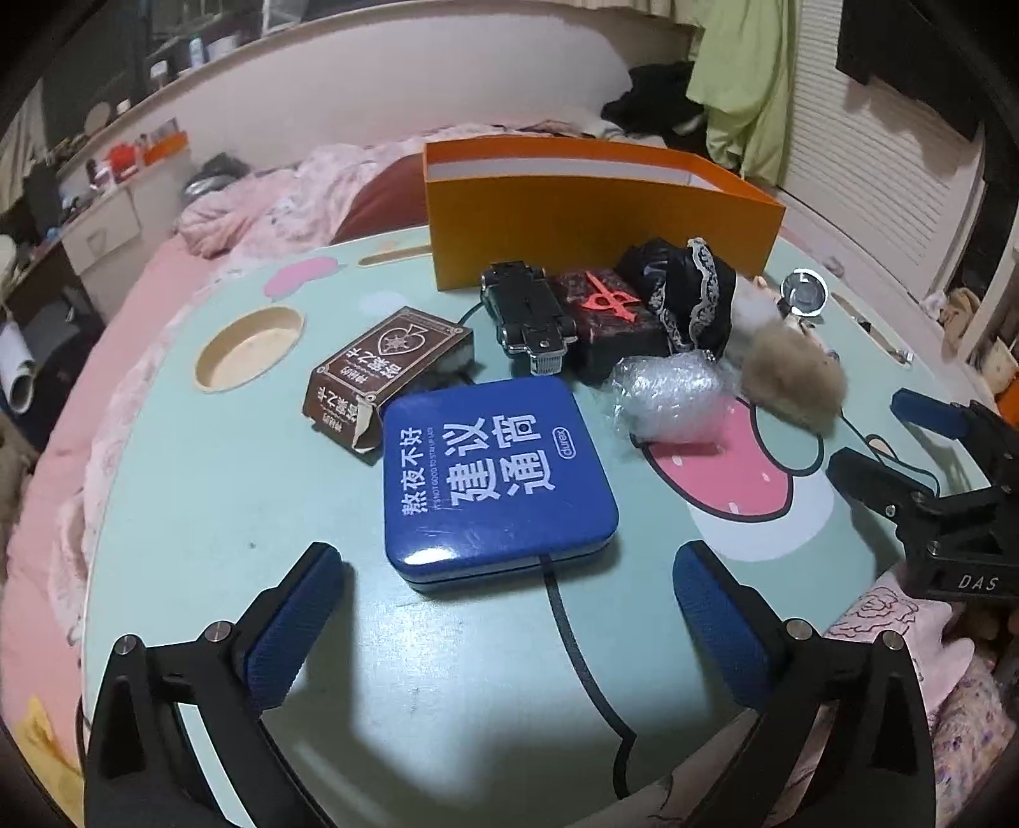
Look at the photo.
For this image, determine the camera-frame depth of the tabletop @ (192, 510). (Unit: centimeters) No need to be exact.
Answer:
12 cm
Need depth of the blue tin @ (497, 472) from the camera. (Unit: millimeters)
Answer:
110 mm
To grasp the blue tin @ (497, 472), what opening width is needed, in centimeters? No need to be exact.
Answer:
6 cm
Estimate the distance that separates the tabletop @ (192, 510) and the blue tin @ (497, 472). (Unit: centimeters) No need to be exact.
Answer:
13 cm
